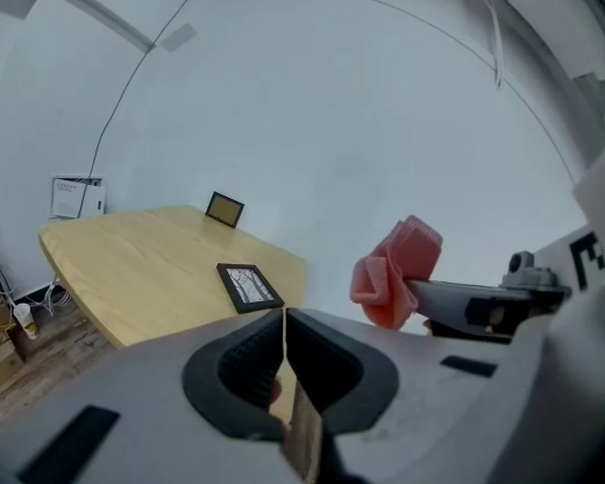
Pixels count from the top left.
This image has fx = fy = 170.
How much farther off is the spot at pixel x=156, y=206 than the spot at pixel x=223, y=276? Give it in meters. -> 0.324 m behind.
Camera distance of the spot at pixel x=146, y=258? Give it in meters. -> It's about 0.292 m away.
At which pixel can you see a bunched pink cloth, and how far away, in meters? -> x=396, y=270, 0.138 m
